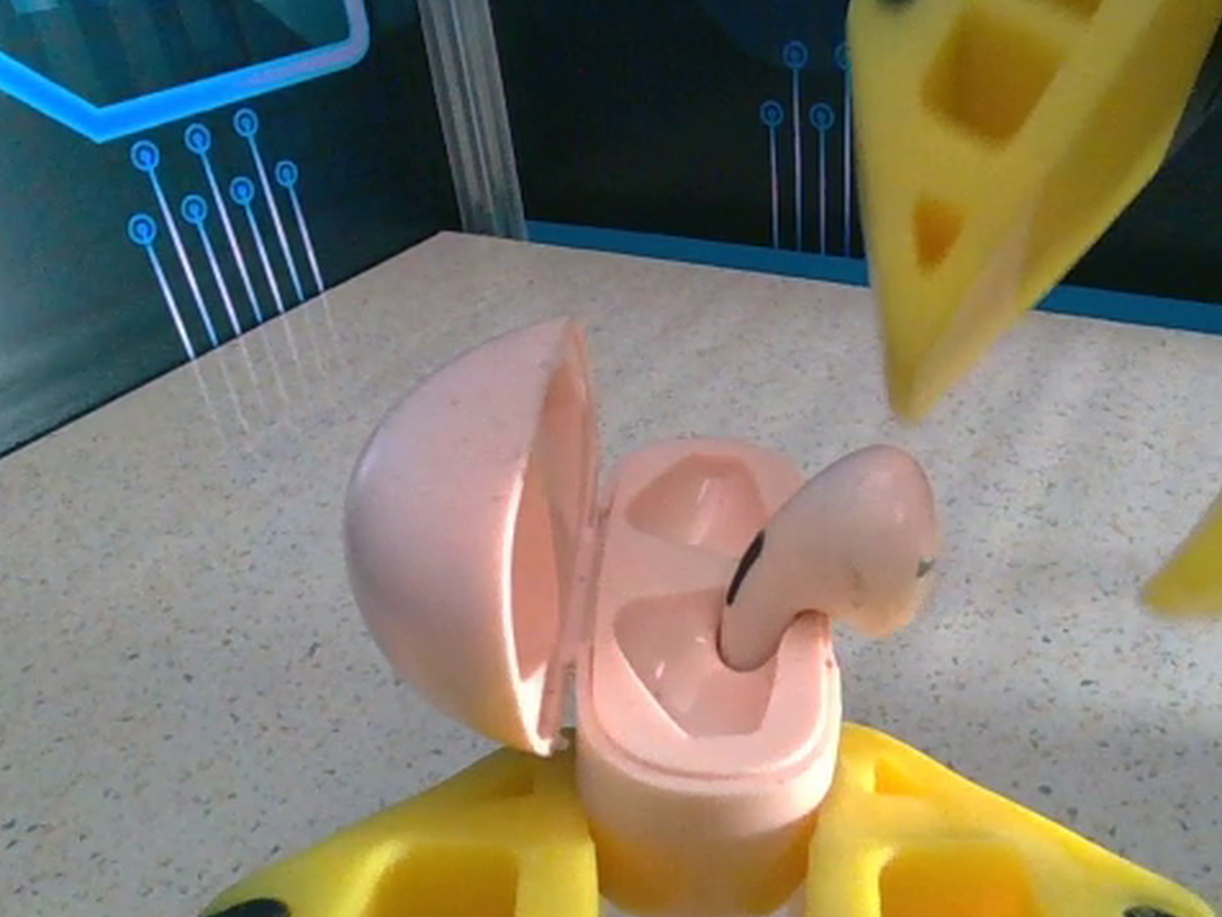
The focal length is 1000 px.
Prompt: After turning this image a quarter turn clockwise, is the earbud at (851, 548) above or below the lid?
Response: below

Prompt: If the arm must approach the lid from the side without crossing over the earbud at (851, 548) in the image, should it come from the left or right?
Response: left

